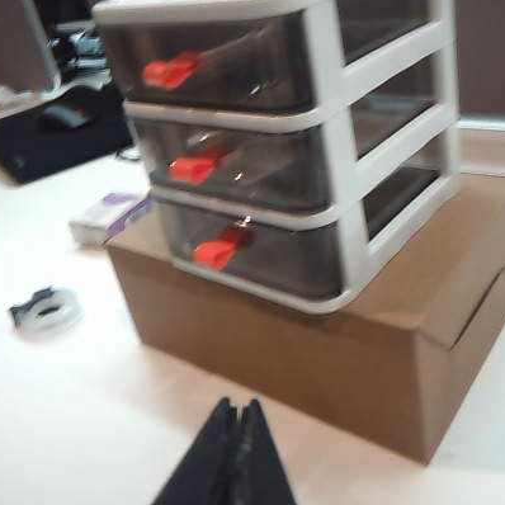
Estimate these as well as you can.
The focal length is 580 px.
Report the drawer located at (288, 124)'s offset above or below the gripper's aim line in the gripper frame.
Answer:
down by 2 cm
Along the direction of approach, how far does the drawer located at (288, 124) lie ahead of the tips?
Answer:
roughly 17 cm
